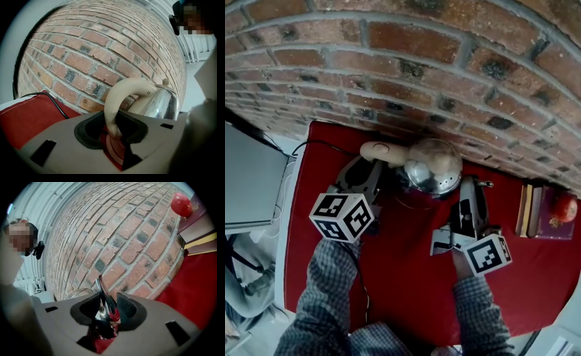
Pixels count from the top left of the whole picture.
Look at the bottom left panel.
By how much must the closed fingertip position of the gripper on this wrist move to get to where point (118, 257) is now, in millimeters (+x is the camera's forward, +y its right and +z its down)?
(61, 40, -88)

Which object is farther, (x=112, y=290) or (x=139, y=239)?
(x=112, y=290)

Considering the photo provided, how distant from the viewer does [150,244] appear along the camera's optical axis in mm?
126

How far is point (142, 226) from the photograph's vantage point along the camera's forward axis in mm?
128

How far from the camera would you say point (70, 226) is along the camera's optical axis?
0.865 ft

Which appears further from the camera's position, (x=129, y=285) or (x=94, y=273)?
(x=94, y=273)

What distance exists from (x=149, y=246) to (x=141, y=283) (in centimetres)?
12.1

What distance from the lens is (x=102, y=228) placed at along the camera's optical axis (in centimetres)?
17.9

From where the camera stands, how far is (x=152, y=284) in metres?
0.131

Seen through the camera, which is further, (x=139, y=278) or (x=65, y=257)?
(x=65, y=257)

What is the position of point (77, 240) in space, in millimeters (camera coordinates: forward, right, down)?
(236, -171, -152)

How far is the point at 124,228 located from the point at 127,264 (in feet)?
0.416

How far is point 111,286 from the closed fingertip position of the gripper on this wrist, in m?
0.080

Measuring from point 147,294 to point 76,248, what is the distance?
1.230 feet

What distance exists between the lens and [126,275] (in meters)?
0.162

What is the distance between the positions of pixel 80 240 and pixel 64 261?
214 mm

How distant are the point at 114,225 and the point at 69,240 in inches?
11.60

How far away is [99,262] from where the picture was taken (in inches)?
7.62

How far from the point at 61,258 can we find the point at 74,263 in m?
0.201

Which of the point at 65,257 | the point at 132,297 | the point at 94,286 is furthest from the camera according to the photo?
the point at 65,257

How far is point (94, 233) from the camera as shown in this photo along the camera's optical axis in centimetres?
19.4

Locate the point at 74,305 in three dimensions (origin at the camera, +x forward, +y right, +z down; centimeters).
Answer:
(5.3, -4.5, 5.0)

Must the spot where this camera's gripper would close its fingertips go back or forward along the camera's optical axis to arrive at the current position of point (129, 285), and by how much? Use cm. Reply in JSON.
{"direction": "forward", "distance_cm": 5.3}

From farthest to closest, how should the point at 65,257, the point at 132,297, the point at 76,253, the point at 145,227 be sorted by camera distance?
the point at 65,257 → the point at 76,253 → the point at 145,227 → the point at 132,297

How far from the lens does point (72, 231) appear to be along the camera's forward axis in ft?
0.831

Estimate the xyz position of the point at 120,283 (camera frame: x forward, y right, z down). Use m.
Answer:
(0.171, 0.041, 0.053)

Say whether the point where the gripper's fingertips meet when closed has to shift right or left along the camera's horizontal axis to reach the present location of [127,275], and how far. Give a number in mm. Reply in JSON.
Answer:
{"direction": "right", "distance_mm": 68}
